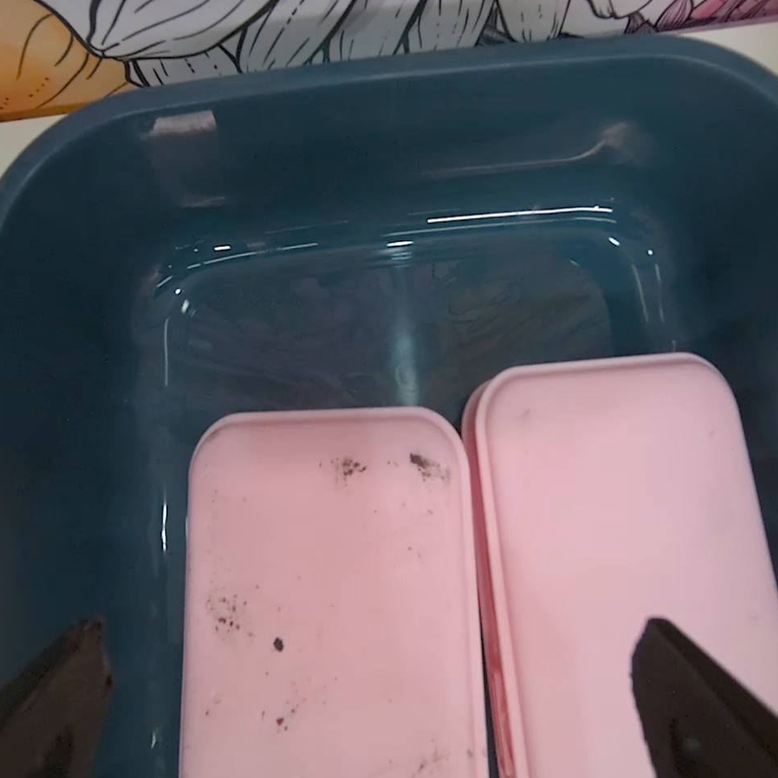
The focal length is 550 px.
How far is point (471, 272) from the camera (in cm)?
22.0
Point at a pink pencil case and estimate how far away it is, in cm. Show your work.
Position in the image: (617, 513)
Endpoints: (482, 618), (775, 585)
Apparent size = √((775 - 482)² + (618 - 585)²) = 295 px
Real size ≈ 9.4 cm
Distance = focal length · real size / apparent size = 550 · 9.4 / 295 = 17.5 cm
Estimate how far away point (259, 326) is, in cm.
21.8
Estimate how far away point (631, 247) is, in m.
0.217
